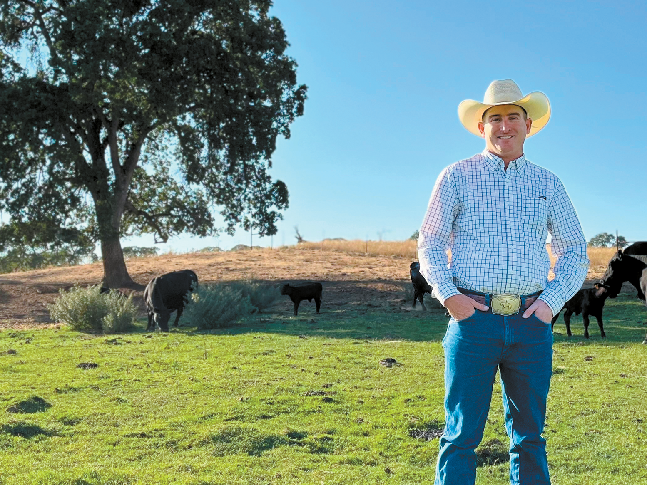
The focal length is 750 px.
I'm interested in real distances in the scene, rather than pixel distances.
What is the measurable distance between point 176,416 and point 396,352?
16.9ft

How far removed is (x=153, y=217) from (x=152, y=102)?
7347 millimetres

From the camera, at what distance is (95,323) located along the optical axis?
59.6ft

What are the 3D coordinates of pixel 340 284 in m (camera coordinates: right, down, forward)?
(0.60, 1.46, 26.19)

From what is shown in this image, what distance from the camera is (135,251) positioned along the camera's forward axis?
2714 inches

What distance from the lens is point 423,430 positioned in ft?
25.2

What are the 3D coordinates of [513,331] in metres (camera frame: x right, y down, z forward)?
(1.00, 0.47, 3.94)

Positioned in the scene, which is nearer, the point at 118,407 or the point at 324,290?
the point at 118,407

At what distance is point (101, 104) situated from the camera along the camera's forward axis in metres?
26.0

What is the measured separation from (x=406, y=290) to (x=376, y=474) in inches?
627

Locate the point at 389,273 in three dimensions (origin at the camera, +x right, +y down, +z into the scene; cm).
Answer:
(268, 123, 3015)

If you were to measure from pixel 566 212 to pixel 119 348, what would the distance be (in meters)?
11.5

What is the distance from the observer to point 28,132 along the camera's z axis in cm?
2453

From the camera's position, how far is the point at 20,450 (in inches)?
293

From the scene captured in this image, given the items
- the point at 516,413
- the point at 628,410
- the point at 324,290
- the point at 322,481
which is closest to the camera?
the point at 516,413

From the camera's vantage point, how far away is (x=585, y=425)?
7.77 m

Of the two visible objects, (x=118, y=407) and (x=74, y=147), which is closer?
(x=118, y=407)

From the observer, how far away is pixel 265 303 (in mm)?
21903

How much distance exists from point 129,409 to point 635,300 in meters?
16.8

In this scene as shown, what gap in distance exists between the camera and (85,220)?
96.5ft

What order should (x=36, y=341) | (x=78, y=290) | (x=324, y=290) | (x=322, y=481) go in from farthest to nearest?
(x=324, y=290) > (x=78, y=290) > (x=36, y=341) > (x=322, y=481)

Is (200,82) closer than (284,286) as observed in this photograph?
No

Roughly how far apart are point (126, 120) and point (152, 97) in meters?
1.91
